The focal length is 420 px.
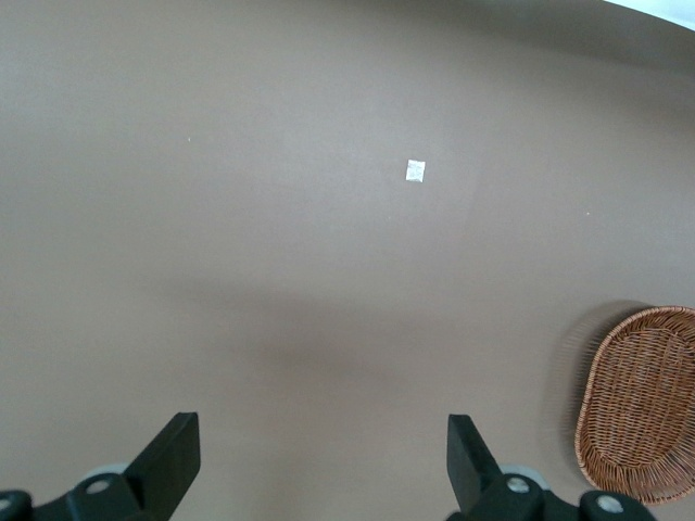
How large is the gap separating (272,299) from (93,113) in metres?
0.34

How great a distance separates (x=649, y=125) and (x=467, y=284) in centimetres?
34.0

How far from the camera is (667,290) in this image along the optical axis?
2.049ft

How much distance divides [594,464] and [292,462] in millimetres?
458

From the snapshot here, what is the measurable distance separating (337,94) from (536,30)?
0.927 ft

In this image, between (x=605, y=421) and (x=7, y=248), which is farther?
(x=605, y=421)

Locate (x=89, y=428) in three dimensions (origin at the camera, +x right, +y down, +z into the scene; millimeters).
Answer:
(-385, 239, 616)

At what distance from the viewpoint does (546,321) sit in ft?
2.04

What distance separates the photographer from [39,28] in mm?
541

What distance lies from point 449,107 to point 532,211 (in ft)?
0.61

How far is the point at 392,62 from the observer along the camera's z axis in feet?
1.84

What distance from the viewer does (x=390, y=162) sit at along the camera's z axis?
581 mm

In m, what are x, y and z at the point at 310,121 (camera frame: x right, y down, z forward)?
(-0.055, -0.197, 0.570)

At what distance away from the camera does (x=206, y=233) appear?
1.926 ft

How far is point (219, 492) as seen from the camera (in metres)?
0.64

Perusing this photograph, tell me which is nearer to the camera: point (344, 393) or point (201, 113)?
point (201, 113)

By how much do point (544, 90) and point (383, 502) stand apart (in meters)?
0.65

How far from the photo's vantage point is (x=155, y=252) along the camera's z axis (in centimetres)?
58.8

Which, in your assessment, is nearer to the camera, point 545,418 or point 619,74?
point 619,74

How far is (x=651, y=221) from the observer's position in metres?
0.61

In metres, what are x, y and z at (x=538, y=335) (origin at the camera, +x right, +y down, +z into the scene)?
(0.279, 0.104, 0.624)
